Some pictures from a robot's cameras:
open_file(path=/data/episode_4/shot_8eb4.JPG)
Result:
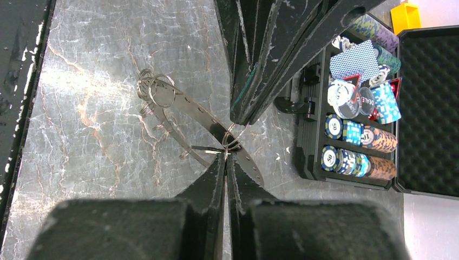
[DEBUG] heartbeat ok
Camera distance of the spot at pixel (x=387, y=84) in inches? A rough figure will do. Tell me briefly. Close to 16 in.
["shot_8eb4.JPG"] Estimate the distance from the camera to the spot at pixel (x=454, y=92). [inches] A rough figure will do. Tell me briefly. Somewhere near 17 in.
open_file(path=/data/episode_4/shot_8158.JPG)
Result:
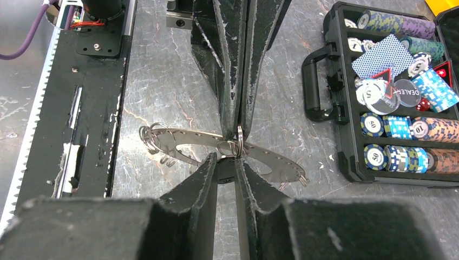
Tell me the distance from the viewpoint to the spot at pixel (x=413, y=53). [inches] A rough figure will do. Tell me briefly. 16 in from the camera.
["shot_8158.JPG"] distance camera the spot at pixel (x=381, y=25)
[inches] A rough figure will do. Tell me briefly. 17 in, roughly.
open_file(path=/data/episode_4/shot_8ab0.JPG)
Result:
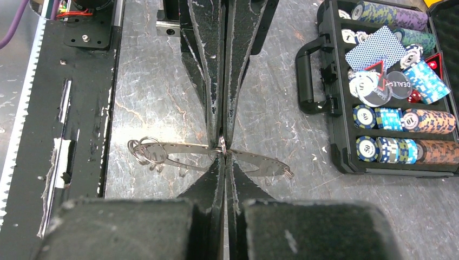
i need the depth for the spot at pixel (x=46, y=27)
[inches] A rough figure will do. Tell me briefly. Around 15 in.
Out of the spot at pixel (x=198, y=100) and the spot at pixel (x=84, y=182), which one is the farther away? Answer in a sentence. I think the spot at pixel (x=198, y=100).
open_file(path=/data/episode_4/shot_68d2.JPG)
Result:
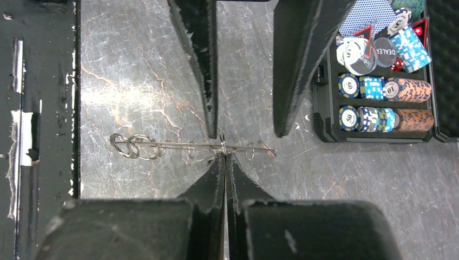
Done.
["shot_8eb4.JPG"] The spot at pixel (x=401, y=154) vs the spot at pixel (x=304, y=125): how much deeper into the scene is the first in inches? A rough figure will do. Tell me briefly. 3 in more distance.
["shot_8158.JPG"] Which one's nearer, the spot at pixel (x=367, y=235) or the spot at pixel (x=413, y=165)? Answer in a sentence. The spot at pixel (x=367, y=235) is the nearer one.
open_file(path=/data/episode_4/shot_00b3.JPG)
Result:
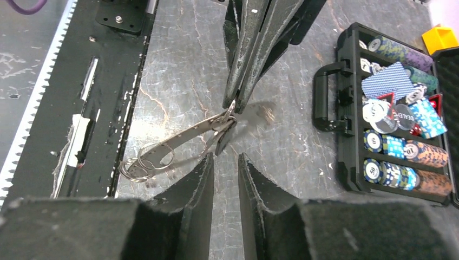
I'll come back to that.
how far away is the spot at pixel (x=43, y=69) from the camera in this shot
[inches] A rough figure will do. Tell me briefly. Somewhere near 13 in.
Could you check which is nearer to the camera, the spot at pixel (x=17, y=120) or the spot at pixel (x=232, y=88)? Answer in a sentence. The spot at pixel (x=232, y=88) is the nearer one.
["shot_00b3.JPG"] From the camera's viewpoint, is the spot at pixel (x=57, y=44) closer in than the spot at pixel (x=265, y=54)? Nope.
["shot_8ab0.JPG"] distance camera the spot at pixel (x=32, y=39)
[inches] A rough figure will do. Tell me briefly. About 15 in.
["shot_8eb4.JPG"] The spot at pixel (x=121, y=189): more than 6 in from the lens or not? Yep.
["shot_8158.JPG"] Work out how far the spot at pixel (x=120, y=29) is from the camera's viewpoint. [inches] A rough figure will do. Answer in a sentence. I'd estimate 16 in.
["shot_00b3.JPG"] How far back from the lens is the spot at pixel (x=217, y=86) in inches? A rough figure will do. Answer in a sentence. The depth is 16 in.
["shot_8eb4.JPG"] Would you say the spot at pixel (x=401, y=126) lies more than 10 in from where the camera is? Yep.
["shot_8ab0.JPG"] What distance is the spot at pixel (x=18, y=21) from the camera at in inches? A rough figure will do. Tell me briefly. 15 in or so.
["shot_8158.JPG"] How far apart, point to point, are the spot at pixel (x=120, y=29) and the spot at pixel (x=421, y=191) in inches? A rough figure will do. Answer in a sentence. I'd say 23 in.
